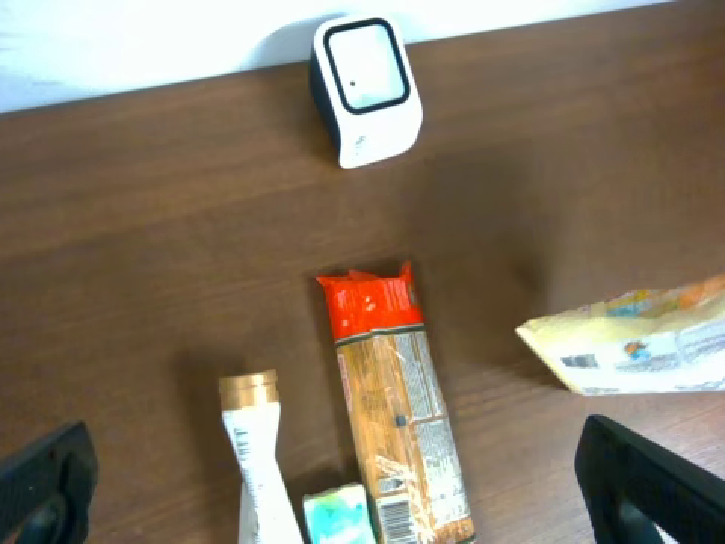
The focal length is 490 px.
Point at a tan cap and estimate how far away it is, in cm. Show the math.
Pixel: (249, 390)
Edge pixels: (221, 394), (276, 385)
Span in pixels = √((276 - 221)² + (394 - 385)²) = 56 px
Real span ≈ 4.4 cm
Distance = focal length × real span / span in pixels = 490 × 4.4 / 56 = 38.5 cm
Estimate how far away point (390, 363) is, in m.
0.428
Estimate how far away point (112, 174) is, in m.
0.479
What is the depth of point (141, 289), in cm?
45.2
